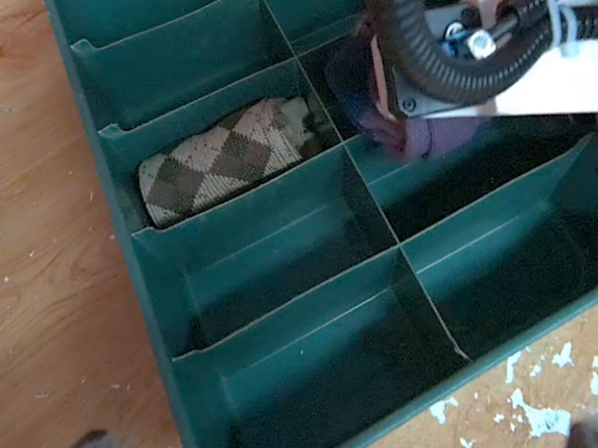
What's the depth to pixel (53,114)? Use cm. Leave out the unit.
41.0
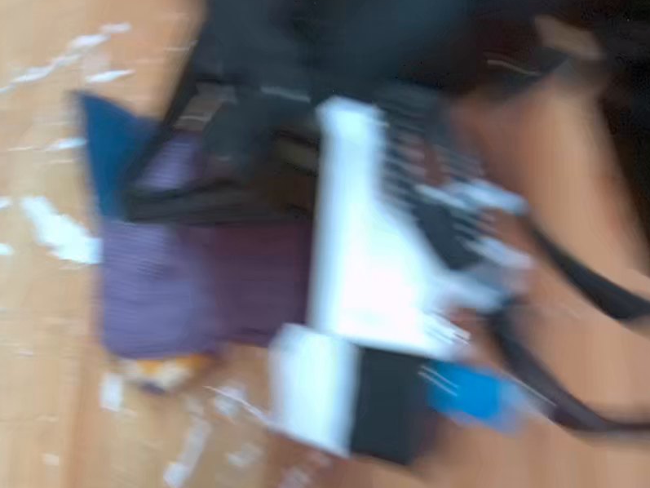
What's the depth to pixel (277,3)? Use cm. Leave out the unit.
14.8
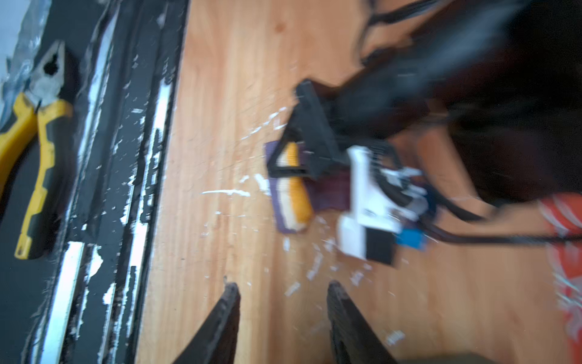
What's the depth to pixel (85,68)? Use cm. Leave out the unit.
20.1
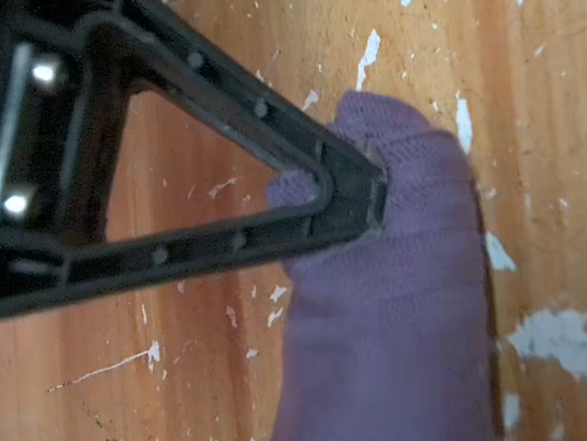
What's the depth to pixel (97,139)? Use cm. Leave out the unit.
11.9
